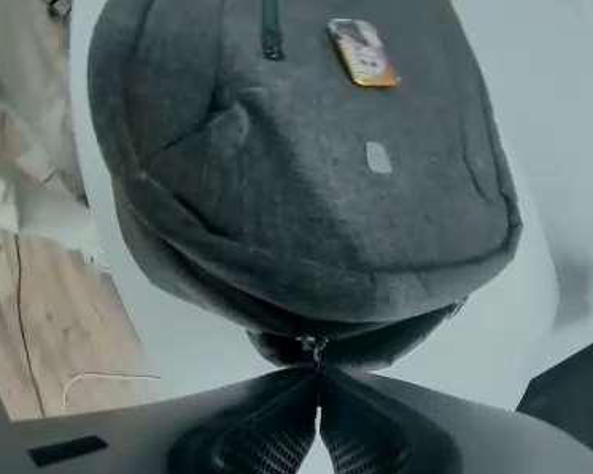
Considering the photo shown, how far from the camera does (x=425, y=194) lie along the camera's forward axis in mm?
150

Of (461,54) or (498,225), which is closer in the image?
(498,225)

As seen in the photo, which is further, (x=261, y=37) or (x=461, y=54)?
(x=461, y=54)

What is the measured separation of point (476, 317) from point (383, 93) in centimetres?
23.2

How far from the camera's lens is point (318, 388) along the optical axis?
96 millimetres

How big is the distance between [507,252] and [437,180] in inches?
3.22

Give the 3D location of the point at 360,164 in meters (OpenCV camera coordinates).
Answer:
(0.039, -0.046, 0.144)

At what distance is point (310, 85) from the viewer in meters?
0.145

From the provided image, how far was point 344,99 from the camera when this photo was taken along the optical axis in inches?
5.99

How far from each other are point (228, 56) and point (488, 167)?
0.744 ft

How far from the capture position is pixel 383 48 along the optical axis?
6.58 inches

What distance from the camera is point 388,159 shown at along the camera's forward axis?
150 mm

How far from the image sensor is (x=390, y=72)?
0.164m

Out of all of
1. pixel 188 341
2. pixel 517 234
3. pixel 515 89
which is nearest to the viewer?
pixel 188 341

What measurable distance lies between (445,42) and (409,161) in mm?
157

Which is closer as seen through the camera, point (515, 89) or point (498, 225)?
point (498, 225)

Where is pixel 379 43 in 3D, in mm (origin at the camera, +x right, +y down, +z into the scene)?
(65, -163, 164)

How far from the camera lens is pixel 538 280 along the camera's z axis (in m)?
0.285

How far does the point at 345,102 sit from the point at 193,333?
0.567ft

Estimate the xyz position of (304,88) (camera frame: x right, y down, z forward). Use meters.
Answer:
(0.003, -0.097, 0.143)

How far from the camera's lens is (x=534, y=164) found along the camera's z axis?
0.386 meters

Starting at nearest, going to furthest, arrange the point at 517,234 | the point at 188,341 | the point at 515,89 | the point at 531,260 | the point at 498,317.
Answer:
the point at 188,341, the point at 517,234, the point at 498,317, the point at 531,260, the point at 515,89

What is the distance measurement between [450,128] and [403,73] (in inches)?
2.46
